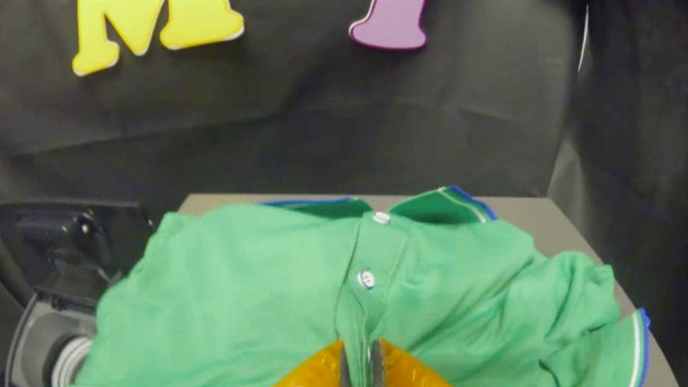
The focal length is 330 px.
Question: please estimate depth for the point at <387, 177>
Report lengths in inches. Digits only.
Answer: 27.1

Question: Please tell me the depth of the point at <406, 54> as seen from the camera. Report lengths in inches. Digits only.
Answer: 21.5

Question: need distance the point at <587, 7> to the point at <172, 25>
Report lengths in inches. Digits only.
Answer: 28.8

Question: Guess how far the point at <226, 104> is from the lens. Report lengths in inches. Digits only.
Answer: 22.2

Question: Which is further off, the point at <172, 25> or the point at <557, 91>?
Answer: point at <557, 91>

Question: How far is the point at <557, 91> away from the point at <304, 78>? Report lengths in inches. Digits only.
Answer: 19.0

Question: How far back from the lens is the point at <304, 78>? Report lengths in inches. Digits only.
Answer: 21.9

